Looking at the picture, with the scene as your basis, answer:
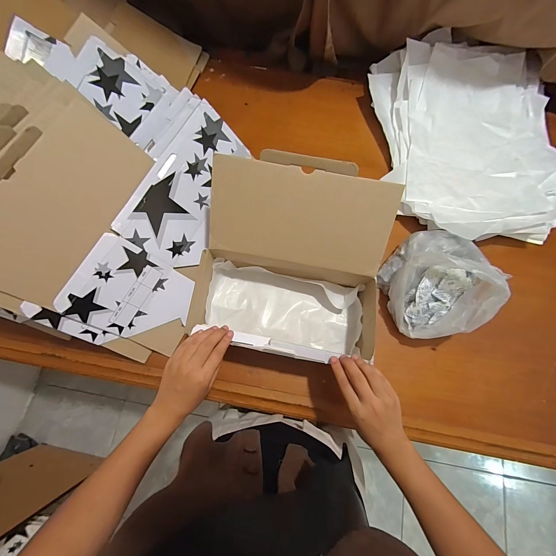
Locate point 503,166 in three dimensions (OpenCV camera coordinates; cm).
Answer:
(47.0, -23.2, 56.7)

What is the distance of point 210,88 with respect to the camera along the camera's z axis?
64.9 cm

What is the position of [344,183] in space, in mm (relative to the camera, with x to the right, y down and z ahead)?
(96, -136, 393)

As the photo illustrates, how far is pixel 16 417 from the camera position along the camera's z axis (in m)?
1.114

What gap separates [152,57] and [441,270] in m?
0.777

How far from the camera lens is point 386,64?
61.9 cm

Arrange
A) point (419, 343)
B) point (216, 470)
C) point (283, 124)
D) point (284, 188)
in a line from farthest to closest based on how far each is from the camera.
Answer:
point (283, 124) → point (419, 343) → point (284, 188) → point (216, 470)

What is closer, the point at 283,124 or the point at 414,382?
the point at 414,382

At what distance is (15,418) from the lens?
1.111 meters

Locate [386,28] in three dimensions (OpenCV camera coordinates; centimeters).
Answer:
(22.9, -52.6, 57.5)

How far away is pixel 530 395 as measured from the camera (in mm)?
498

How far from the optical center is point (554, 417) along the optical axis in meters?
0.483

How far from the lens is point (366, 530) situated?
20.6cm

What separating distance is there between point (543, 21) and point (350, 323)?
2.106 feet

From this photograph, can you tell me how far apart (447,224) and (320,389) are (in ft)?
1.280

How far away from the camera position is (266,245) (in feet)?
1.520

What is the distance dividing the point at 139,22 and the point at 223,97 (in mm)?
241

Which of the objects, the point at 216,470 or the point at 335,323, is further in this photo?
the point at 335,323

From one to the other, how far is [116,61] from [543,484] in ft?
6.013

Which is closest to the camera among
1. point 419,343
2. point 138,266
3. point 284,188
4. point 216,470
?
point 216,470

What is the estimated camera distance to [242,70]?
684mm

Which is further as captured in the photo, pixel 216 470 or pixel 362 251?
pixel 362 251

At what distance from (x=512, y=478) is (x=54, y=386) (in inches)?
73.37
